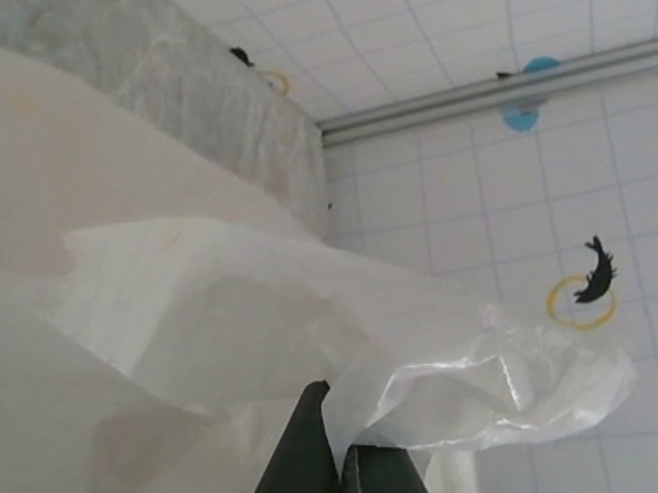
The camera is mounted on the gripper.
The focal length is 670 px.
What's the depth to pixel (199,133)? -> It's roughly 0.609 m from the lens.
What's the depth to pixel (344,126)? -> It's roughly 0.947 m from the lens.
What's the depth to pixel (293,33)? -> It's roughly 0.717 m from the lens.
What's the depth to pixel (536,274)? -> It's roughly 0.845 m from the lens.
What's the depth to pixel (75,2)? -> It's roughly 0.469 m from the lens.
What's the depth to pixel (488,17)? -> It's roughly 0.726 m from the lens.
